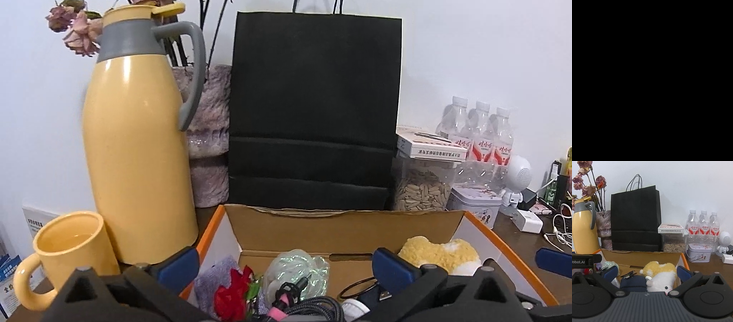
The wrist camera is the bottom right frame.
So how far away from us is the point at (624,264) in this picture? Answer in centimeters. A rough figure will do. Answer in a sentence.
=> The depth of the point at (624,264) is 35 centimeters.
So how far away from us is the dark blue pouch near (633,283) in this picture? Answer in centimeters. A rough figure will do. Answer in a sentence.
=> The depth of the dark blue pouch near (633,283) is 21 centimeters.
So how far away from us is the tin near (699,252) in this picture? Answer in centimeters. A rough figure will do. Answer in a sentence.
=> The depth of the tin near (699,252) is 36 centimeters.
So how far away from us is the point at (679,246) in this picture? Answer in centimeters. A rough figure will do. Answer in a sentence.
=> The depth of the point at (679,246) is 39 centimeters.
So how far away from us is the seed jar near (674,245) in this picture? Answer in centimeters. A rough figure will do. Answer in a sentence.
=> The depth of the seed jar near (674,245) is 39 centimeters.
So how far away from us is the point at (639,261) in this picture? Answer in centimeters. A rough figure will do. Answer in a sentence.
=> The depth of the point at (639,261) is 34 centimeters.
